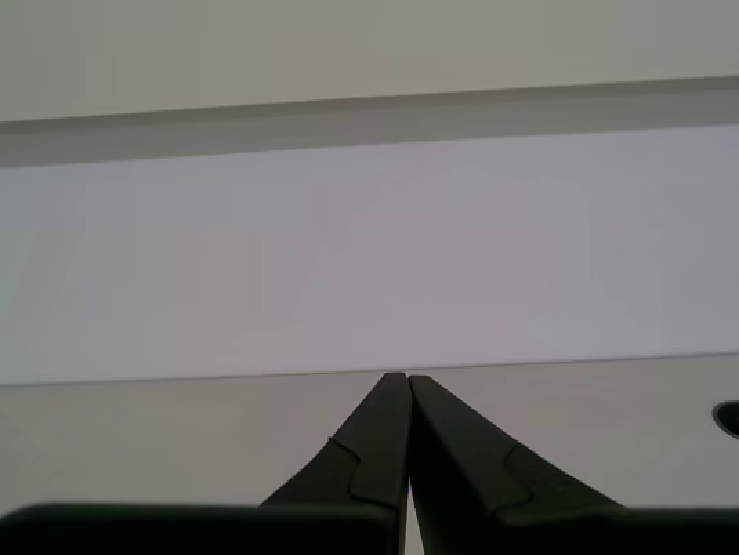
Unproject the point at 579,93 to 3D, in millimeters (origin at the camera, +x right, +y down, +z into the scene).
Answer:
(167, -147, 433)

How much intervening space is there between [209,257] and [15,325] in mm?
223

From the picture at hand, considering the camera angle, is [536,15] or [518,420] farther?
[518,420]

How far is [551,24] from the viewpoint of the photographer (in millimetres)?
399

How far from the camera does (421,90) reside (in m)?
0.418

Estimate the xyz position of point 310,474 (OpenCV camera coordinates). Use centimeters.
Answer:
(-0.7, 2.4, 6.3)

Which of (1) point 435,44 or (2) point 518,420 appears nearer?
(1) point 435,44

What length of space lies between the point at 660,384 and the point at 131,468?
0.501m

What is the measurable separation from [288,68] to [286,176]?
95mm

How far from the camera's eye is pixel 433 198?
482 mm

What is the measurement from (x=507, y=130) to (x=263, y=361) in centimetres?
32.3

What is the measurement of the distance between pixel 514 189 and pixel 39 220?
0.437 m

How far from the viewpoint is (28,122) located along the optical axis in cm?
43.3

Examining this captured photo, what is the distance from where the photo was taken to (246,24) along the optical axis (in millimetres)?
400

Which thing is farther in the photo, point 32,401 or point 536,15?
point 32,401

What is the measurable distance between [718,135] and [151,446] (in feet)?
1.864

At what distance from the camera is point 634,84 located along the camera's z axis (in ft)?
1.384

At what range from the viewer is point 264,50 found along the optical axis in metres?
0.406

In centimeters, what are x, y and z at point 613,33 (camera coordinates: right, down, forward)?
(18.0, -18.0, 40.2)

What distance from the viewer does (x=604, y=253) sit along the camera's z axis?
0.501 m

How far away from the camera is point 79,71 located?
41.2cm
